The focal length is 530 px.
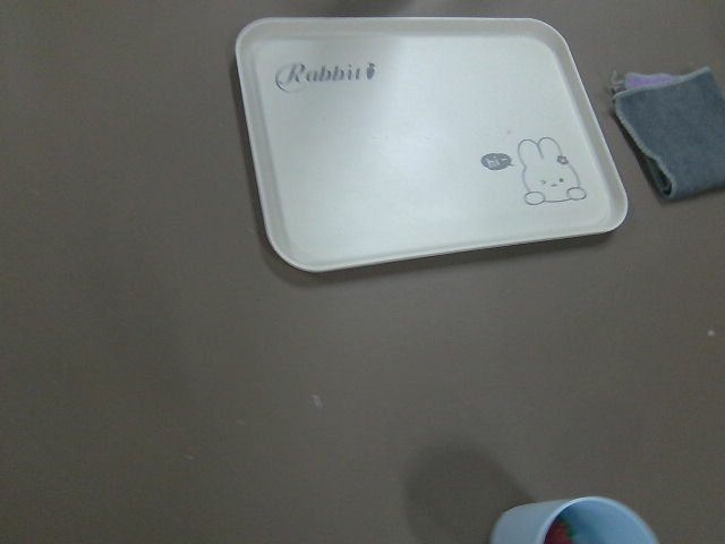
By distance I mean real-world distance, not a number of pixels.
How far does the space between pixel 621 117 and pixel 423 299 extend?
0.272 metres

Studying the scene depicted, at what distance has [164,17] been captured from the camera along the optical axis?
0.438 metres

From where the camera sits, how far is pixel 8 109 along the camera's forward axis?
0.386 meters

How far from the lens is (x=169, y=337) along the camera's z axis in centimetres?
35.6

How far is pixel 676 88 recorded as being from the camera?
0.512 meters

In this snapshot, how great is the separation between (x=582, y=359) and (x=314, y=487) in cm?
22.5

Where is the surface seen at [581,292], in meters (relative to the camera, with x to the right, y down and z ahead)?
(0.178, 0.014, 0.428)

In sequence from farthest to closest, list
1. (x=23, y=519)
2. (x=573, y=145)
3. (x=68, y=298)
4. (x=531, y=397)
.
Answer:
(x=573, y=145), (x=531, y=397), (x=68, y=298), (x=23, y=519)

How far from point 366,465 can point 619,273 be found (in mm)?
263

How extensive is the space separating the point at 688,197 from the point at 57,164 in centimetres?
52.9

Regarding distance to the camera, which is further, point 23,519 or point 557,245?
point 557,245

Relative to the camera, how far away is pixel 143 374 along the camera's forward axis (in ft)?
1.131

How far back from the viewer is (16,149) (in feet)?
1.239

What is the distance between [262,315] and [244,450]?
0.091 m

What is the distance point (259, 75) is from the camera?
43.6 cm

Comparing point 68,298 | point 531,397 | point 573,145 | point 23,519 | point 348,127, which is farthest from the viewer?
point 573,145

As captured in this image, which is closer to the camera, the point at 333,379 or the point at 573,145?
the point at 333,379

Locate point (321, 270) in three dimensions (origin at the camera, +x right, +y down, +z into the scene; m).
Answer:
(-0.030, -0.003, 0.379)

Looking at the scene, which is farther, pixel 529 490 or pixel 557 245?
pixel 557 245

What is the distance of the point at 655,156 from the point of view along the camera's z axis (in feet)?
1.561

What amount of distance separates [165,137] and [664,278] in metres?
0.423

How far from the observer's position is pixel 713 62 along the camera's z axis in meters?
0.549

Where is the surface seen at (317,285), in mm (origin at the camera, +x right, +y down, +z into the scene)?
(-33, 7, 387)
